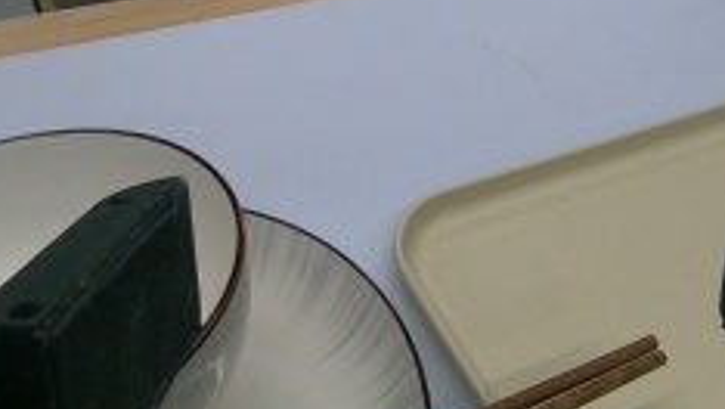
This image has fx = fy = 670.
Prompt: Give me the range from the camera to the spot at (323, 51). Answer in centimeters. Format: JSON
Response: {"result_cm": 39.2}

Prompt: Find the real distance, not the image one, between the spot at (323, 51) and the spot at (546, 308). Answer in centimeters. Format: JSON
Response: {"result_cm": 21.2}

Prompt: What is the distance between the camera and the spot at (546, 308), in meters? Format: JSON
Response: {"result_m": 0.249}

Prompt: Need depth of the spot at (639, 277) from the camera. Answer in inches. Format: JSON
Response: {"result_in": 10.2}

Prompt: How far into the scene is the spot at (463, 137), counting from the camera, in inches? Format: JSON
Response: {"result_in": 13.0}

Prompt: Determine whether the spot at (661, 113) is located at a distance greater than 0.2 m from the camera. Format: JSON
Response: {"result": true}

